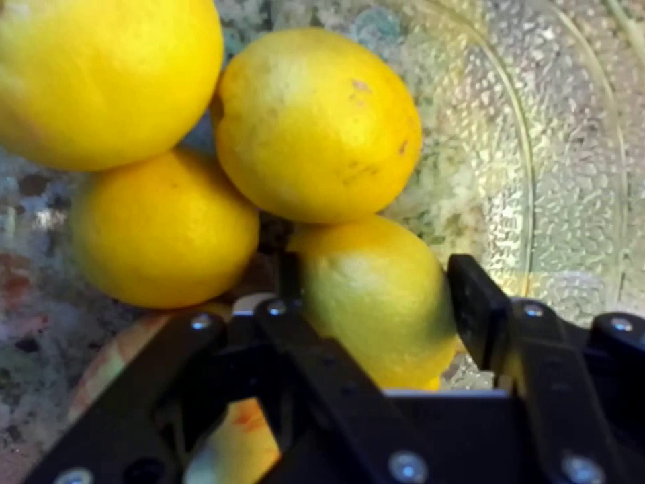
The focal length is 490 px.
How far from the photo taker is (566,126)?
169 mm

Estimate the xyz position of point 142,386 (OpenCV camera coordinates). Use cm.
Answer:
(-3.5, 2.8, 9.2)

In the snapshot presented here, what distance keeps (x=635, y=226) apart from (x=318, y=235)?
0.105 meters

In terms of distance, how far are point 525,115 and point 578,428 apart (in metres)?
0.124

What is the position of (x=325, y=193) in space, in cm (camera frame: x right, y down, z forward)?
(0.1, -1.3, 13.7)

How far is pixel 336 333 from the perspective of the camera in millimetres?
153

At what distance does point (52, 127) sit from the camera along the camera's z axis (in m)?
0.107

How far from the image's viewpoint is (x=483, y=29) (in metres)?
0.167

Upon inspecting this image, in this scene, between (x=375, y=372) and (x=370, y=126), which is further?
(x=375, y=372)

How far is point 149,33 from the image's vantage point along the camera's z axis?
106 millimetres

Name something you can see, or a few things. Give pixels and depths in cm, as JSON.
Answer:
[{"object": "yellow lemon", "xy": [377, 302], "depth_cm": 15.1}]

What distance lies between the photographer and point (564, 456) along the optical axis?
74 millimetres

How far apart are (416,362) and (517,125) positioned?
3.58 inches

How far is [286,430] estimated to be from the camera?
0.107 m

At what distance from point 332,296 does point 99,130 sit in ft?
0.265

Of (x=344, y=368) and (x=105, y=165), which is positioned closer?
(x=344, y=368)

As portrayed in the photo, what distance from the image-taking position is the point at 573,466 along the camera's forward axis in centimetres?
7.2

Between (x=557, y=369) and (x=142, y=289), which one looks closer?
(x=557, y=369)
